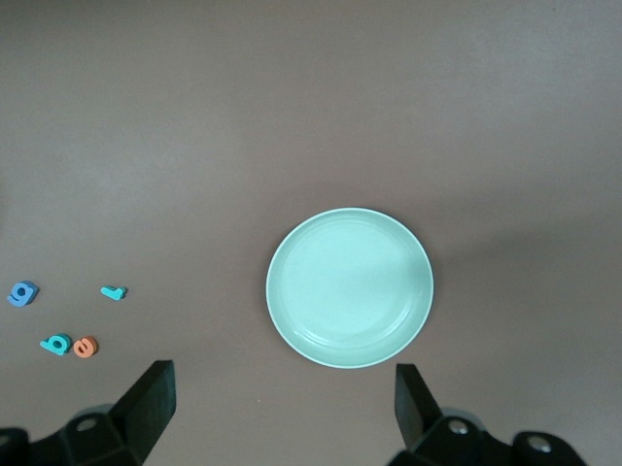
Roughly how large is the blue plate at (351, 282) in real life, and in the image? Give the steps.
Physical size ≈ 19.8 cm
Edge pixels: (266, 287), (432, 287)
Size in pixels = 432 - 266 = 166 px
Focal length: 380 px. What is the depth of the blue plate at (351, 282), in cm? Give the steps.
Distance from the camera = focal length * physical size / size in pixels = 380 * 19.8 / 166 = 45.3 cm
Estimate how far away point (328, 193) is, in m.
0.45
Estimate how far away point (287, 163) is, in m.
0.44
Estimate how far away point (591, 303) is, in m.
0.47
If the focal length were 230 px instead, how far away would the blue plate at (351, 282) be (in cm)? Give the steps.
Distance from the camera = focal length * physical size / size in pixels = 230 * 19.8 / 166 = 27.4 cm
